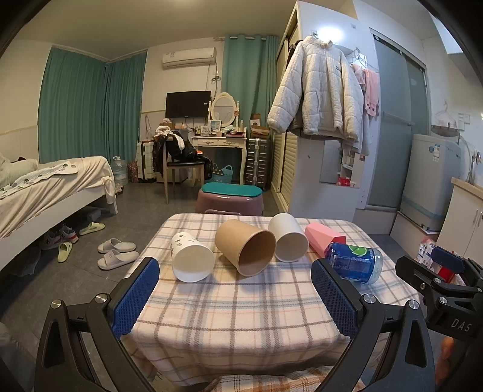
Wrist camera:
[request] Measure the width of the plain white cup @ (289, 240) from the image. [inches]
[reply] Roughly 2.2 in
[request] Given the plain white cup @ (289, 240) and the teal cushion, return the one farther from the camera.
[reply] The teal cushion
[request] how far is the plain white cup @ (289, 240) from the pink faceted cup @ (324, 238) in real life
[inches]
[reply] Roughly 3.2 in
